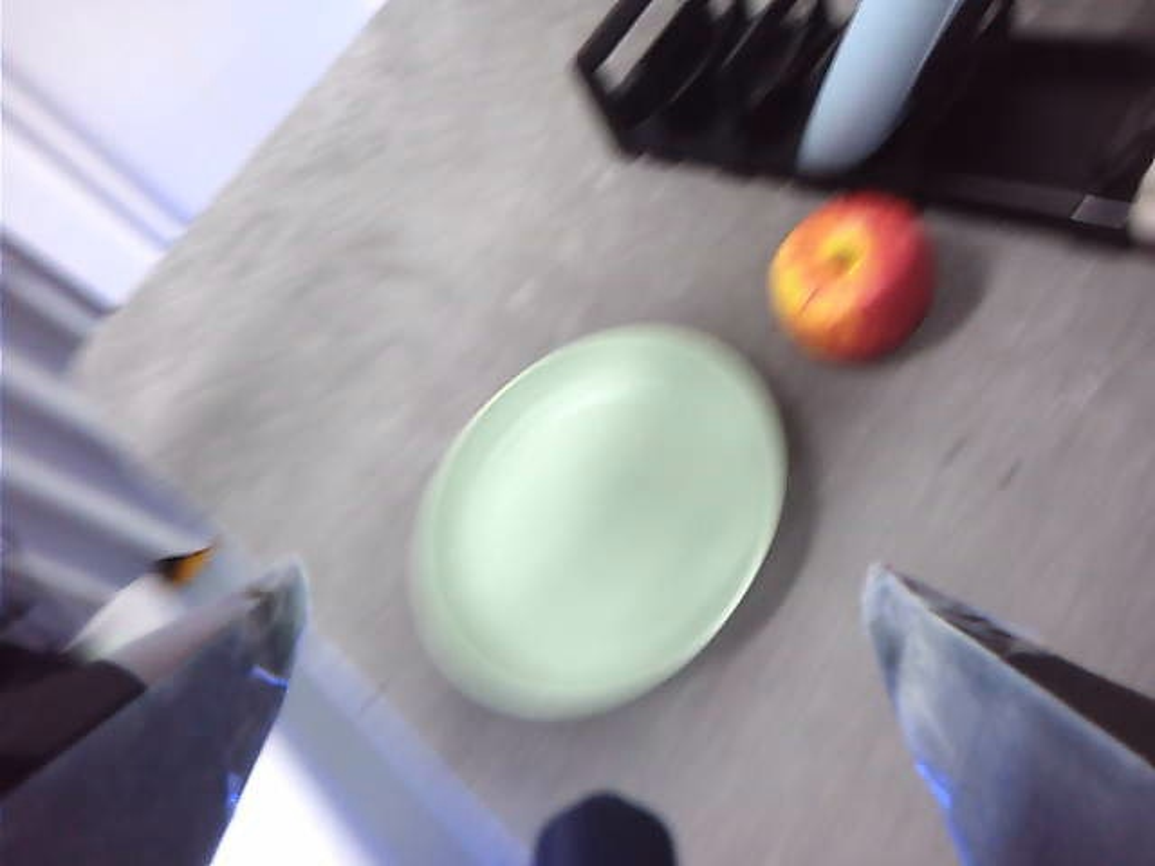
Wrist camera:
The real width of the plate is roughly 9.1 inches.
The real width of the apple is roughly 2.9 inches.
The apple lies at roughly 14.3 inches from the camera.
